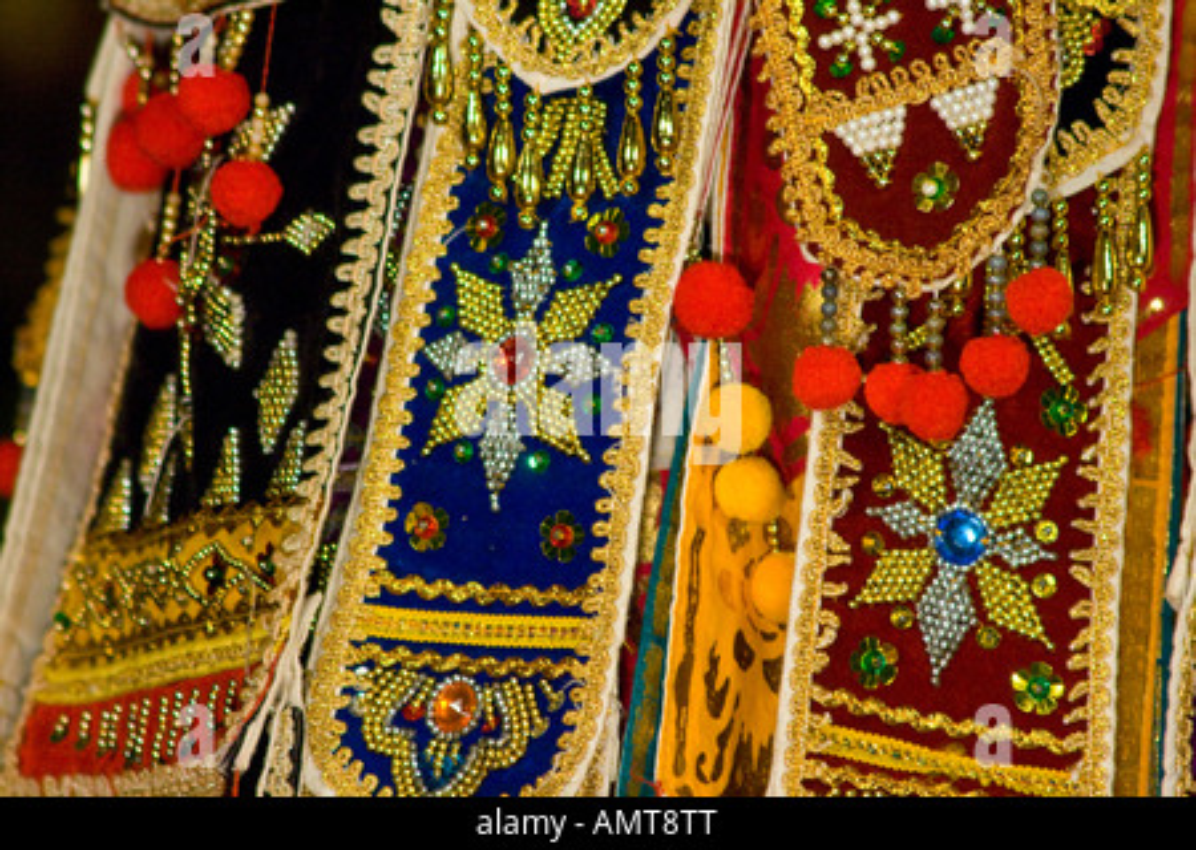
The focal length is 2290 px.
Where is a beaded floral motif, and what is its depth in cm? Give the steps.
Location: (963, 535)
Edges: (936, 683), (982, 405)
Size in pixels = sqrt((982 - 936)^2 + (683 - 405)^2) = 282 px
Actual size ≈ 6.5 cm
Distance from the camera = focal length * actual size / size in pixels = 2290 * 6.5 / 282 = 52.8 cm
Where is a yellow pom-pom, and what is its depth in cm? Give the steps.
Location: (750, 490)
Edges: (718, 471), (780, 508)
Size in pixels = sqrt((780 - 718)^2 + (508 - 471)^2) = 72 px
Actual size ≈ 1.7 cm
Distance from the camera = focal length * actual size / size in pixels = 2290 * 1.7 / 72 = 54.1 cm
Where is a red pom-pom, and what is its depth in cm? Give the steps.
Location: (713, 301)
Edges: (681, 277), (745, 325)
Size in pixels = sqrt((745 - 681)^2 + (325 - 277)^2) = 80 px
Actual size ≈ 1.8 cm
Distance from the camera = focal length * actual size / size in pixels = 2290 * 1.8 / 80 = 51.5 cm
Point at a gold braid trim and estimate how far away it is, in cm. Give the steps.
Location: (942, 721)
Edges: (814, 697), (1080, 747)
Size in pixels = sqrt((1080 - 814)^2 + (747 - 697)^2) = 271 px
Actual size ≈ 6.2 cm
Distance from the camera = focal length * actual size / size in pixels = 2290 * 6.2 / 271 = 52.4 cm
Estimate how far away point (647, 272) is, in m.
0.531
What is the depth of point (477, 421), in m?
0.528
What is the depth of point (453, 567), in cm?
52.2
